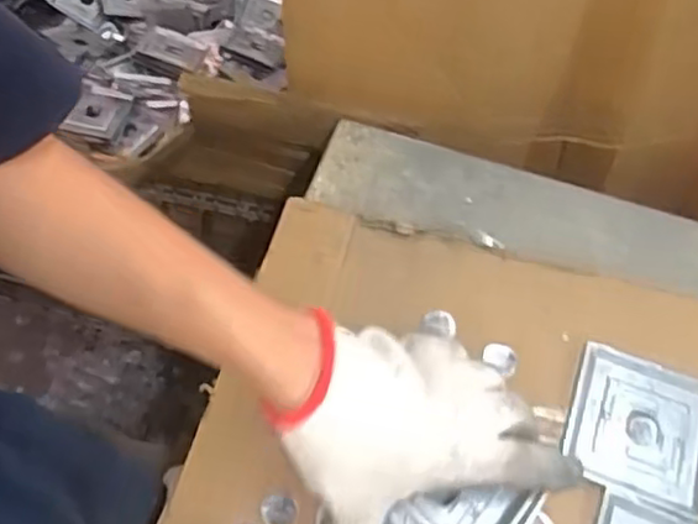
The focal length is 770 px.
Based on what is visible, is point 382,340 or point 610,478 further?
point 610,478

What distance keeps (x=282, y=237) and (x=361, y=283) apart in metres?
0.070

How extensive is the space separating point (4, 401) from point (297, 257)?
23.0cm

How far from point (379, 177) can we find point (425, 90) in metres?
0.160

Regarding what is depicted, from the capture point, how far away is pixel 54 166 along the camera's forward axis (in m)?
0.385

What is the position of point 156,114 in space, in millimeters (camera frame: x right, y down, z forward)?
(-260, -200, 1011)

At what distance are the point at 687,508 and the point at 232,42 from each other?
0.904m

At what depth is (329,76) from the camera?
2.424ft

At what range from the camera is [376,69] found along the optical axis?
0.726 metres

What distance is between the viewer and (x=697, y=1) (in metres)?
0.641

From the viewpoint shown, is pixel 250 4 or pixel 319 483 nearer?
pixel 319 483

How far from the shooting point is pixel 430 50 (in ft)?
2.308

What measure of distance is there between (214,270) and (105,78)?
2.486 ft

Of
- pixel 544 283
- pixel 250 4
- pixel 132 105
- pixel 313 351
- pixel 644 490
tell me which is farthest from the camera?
pixel 250 4

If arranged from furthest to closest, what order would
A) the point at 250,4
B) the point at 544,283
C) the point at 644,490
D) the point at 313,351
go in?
the point at 250,4 > the point at 544,283 > the point at 644,490 > the point at 313,351

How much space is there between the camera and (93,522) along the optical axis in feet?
1.690

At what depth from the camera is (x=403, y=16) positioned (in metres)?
0.681

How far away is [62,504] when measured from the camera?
1.675 feet

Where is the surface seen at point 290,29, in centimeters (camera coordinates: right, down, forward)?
(-5.6, -22.2, 71.0)

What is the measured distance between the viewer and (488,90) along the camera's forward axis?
28.76 inches

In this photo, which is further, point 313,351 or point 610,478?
point 610,478

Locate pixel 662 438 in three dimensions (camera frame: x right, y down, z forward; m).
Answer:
(0.203, 0.112, 0.528)

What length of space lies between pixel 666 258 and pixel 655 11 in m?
0.216
